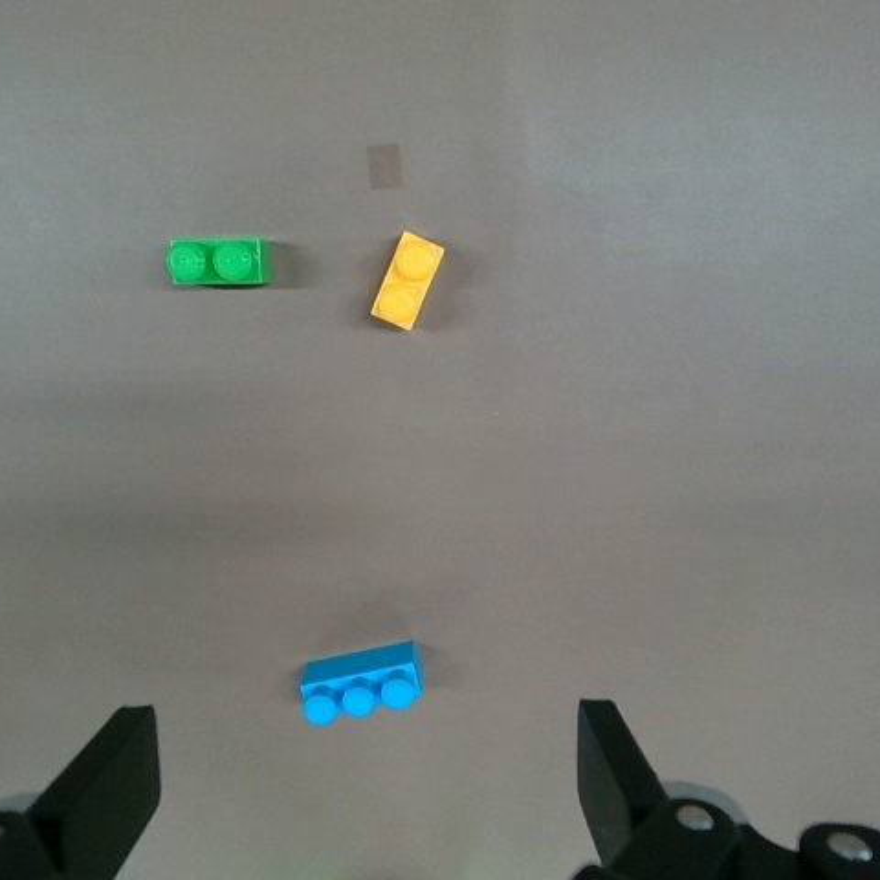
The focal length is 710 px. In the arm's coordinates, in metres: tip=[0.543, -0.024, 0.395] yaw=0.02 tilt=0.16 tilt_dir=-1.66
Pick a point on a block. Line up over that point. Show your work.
Block: pixel (409, 281)
Going straight down, the gripper lands at: (411, 401)
Offset right in the picture ≈ 0.003 m
Offset up in the picture ≈ 0.092 m
Picture right, in the arm's axes = (cos(yaw), sin(yaw)) = (cos(0.02), sin(0.02)) = (1.000, 0.020)
Picture up, in the arm's axes = (-sin(yaw), cos(yaw)) = (-0.020, 1.000)
Move = offset right · picture right + offset up · picture up = 0.003 · (1.000, 0.020) + 0.092 · (-0.020, 1.000) = (0.001, 0.092) m
Target = tip + move = (0.543, -0.024) + (0.001, 0.092) = (0.544, 0.068) m
Distance to move = √(0.001² + 0.092²) = 0.092 m
Lined up already (within 0.02 m)? 0.092 ≥ 0.02, so no
